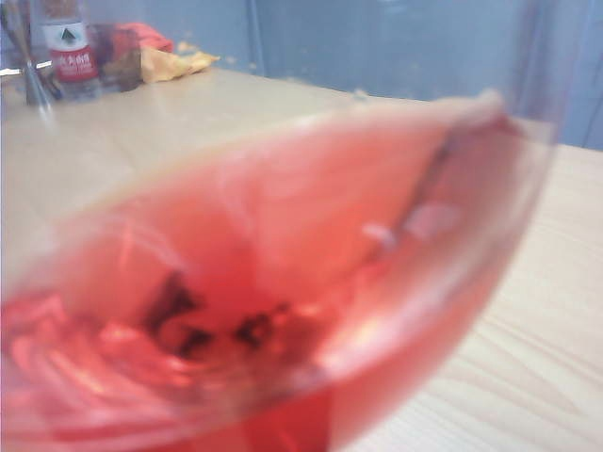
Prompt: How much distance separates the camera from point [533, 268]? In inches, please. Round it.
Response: Approx. 12 in.

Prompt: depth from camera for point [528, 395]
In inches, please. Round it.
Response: Approx. 8 in.

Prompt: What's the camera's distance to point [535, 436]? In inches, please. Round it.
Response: Approx. 8 in.

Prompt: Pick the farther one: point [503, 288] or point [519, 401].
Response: Point [503, 288].

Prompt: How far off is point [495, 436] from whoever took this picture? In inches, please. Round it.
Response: Approx. 8 in.

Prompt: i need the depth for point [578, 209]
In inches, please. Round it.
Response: Approx. 15 in.

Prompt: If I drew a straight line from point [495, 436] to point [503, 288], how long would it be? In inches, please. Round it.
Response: Approx. 5 in.

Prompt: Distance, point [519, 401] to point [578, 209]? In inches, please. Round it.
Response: Approx. 10 in.

